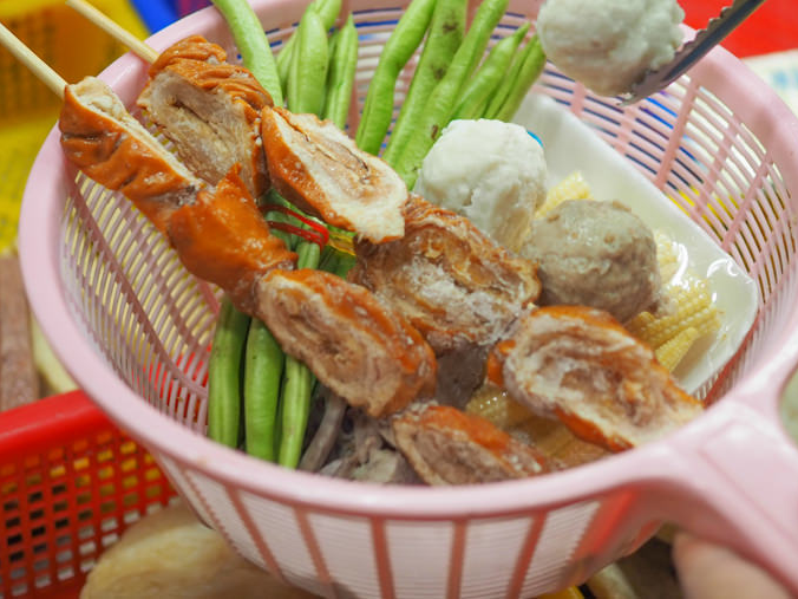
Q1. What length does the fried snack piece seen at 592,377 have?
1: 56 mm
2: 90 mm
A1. 1

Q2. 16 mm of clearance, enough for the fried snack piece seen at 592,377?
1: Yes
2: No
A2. 2

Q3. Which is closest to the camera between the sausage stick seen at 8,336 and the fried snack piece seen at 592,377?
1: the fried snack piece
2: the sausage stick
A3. 1

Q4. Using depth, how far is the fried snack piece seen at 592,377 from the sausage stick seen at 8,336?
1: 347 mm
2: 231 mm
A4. 2

